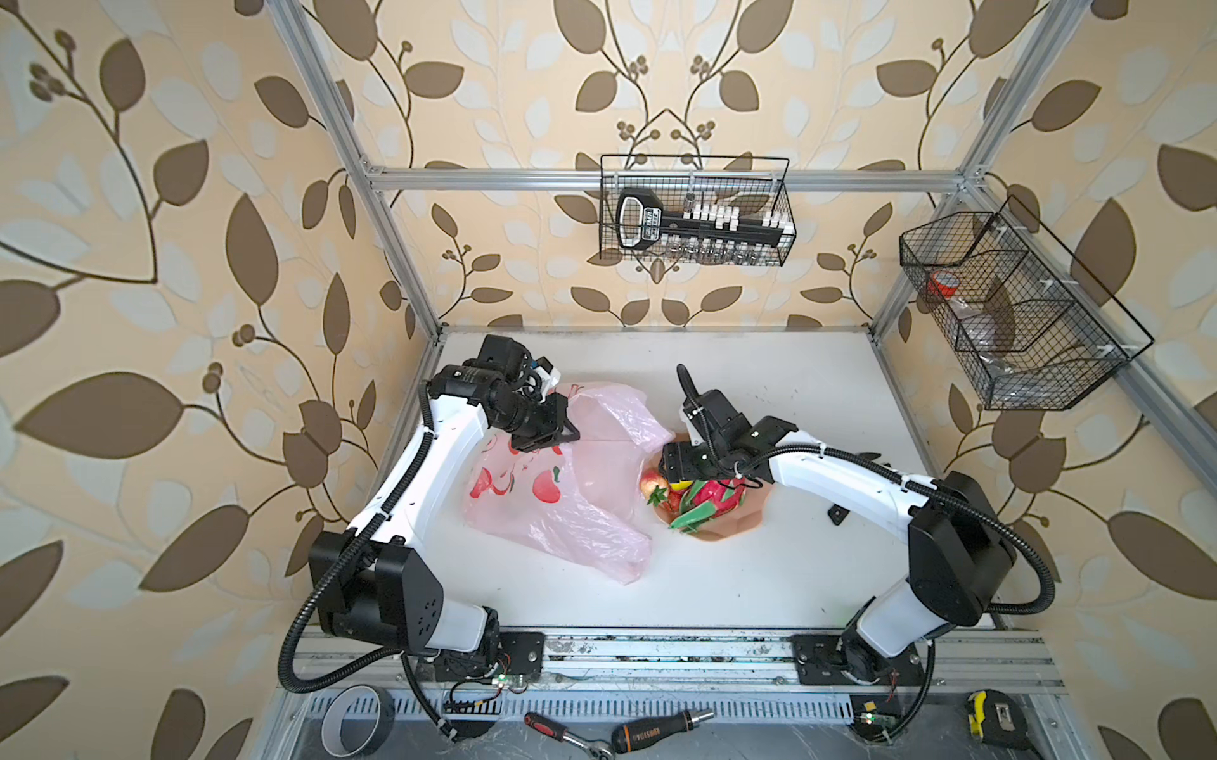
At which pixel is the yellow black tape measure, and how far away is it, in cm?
(994, 715), 68.1 cm
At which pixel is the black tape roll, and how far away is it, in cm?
(333, 714), 67.7 cm
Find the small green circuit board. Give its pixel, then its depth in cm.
(871, 711), 72.2 cm
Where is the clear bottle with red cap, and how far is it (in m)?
(985, 330), 0.802 m
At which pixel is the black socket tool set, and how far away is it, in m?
(699, 230), 0.857 m
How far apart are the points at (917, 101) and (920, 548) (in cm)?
79.6
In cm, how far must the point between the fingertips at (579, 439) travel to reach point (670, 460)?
15.6
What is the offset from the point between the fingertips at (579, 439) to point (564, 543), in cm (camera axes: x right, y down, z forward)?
-2.2, 16.4, -2.9
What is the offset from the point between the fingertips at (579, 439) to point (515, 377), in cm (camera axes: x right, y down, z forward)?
-8.0, -10.5, -11.7
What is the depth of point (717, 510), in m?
0.848
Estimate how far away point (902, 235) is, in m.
0.862
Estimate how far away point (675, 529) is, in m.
0.827
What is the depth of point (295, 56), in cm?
76.0
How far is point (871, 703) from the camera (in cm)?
72.4
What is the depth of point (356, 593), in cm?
44.8
